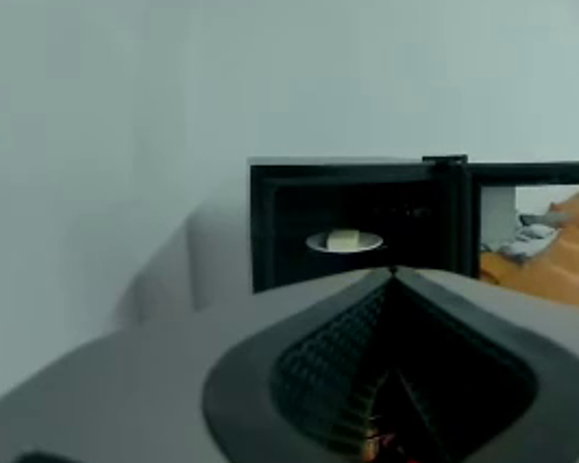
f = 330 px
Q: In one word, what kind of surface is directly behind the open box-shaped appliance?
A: Wall
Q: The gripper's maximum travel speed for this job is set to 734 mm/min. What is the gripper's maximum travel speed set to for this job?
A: The maximum travel speed is set to 734 mm/min.
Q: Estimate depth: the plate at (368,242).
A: 26.9 in
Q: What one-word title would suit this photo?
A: Microwave
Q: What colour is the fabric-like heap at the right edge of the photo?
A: Orange
